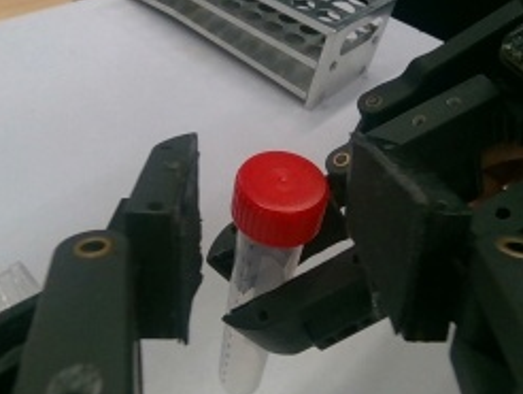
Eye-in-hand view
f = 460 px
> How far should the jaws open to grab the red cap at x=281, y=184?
0.8 in
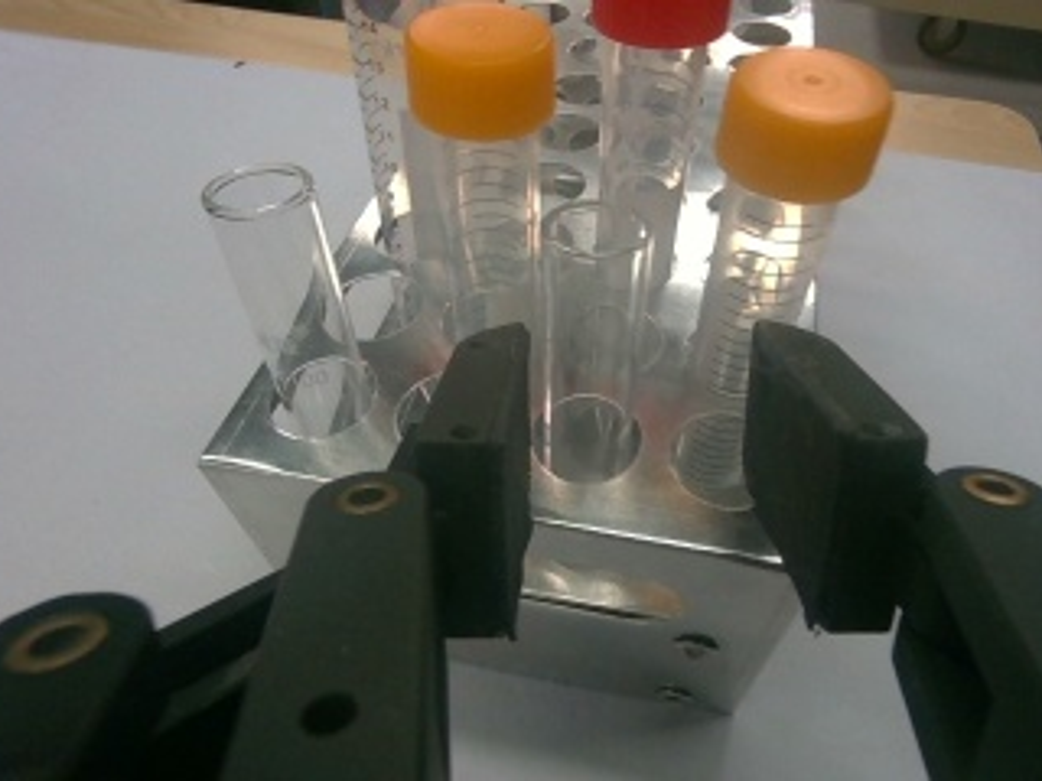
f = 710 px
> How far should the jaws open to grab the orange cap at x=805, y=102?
0.8 in
